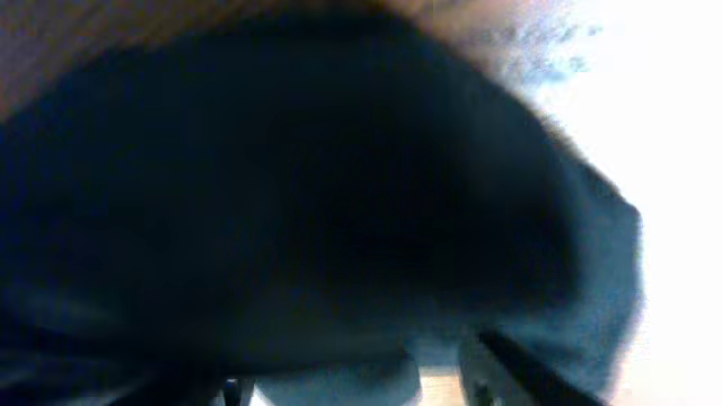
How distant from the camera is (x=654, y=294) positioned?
8.4 centimetres

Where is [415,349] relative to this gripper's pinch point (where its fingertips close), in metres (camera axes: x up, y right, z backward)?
(-0.005, 0.016, -0.005)

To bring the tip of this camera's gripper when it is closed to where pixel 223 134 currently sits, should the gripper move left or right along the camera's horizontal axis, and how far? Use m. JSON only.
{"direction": "left", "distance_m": 0.027}

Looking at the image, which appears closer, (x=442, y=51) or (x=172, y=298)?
(x=442, y=51)

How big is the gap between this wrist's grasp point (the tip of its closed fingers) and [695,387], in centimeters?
9.6

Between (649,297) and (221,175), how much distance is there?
0.332ft

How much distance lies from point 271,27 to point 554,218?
6.6 cm

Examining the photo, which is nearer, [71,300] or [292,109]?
[292,109]

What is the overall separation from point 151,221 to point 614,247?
10.3 centimetres

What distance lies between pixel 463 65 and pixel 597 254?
5.2 centimetres

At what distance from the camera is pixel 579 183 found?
7.0 cm

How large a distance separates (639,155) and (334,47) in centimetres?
5.7

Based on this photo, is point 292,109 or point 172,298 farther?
point 172,298

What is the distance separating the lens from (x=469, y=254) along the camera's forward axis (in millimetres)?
82

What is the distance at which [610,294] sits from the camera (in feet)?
0.283

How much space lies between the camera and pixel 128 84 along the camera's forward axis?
0.070 m

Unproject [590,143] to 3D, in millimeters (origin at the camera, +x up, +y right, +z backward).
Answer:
(10, 42, -65)

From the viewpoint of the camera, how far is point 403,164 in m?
0.072

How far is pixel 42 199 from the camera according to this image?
0.084m

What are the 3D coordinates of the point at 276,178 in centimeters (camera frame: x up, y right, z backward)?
(0.5, -1.7, -7.7)

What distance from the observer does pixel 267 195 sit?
0.258ft

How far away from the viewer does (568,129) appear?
6.4cm

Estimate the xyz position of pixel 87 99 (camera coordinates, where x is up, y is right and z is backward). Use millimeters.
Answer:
(21, -54, -73)

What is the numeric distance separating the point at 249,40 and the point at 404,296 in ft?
0.214
